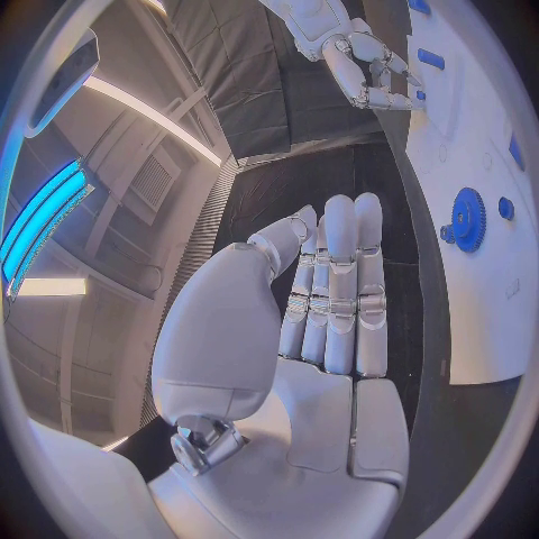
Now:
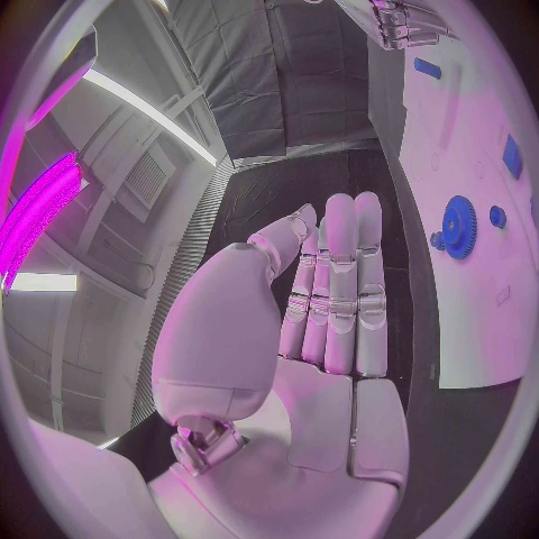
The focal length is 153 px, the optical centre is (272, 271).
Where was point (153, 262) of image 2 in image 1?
[161, 263]
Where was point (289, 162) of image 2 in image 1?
[293, 159]
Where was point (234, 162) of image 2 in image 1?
[238, 161]
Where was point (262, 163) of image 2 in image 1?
[266, 161]
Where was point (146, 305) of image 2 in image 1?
[155, 307]
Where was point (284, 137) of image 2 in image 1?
[288, 134]
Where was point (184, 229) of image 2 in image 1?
[191, 230]
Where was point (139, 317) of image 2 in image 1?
[148, 318]
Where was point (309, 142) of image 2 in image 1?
[313, 137]
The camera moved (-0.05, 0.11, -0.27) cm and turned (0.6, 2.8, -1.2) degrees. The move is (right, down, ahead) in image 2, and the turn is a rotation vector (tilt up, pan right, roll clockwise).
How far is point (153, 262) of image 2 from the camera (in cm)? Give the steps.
Match in image 1: (161, 263)
Lens distortion: too large to triangulate
Depth by eye ≈ 115.9 cm
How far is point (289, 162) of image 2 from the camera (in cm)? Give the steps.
Match in image 1: (293, 159)
Lens distortion: too large to triangulate
Depth by eye ≈ 101.7 cm
